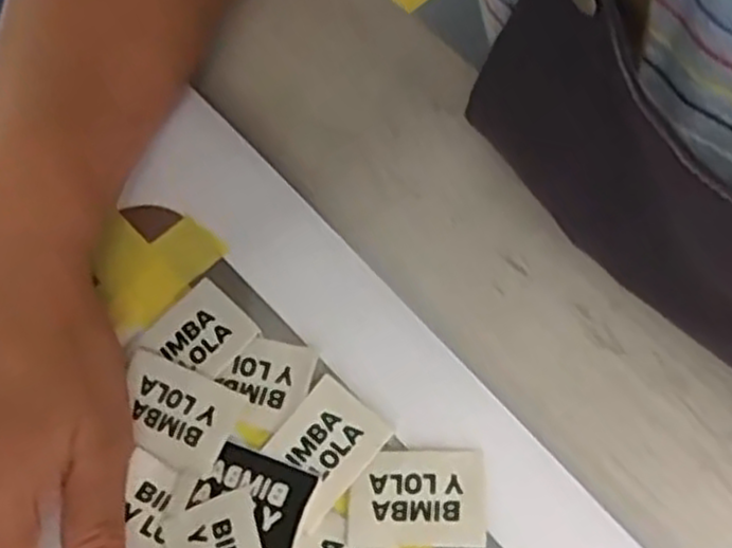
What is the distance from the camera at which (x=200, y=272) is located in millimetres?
324

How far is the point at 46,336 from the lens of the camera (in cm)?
27.2

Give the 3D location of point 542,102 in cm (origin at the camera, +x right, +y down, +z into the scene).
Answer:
(5.8, -5.5, 26.4)

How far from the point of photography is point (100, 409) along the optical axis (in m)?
0.27

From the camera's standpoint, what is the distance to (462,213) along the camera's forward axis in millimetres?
344

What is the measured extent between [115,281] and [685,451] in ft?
0.77

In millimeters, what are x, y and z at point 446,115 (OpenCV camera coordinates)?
(37, -70, 369)

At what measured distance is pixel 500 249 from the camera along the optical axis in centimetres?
33.7

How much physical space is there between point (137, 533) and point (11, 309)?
0.09 m

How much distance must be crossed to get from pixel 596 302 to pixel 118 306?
19.1 cm

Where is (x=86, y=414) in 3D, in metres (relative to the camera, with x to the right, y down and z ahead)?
(-0.093, 0.047, 0.267)

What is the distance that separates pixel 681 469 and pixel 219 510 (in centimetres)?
17.6

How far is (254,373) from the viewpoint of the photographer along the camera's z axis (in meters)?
0.30

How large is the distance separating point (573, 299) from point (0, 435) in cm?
21.7

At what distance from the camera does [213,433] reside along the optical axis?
11.37 inches

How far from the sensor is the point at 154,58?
0.33 m

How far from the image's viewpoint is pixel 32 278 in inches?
11.12

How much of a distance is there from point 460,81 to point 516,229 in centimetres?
8.0
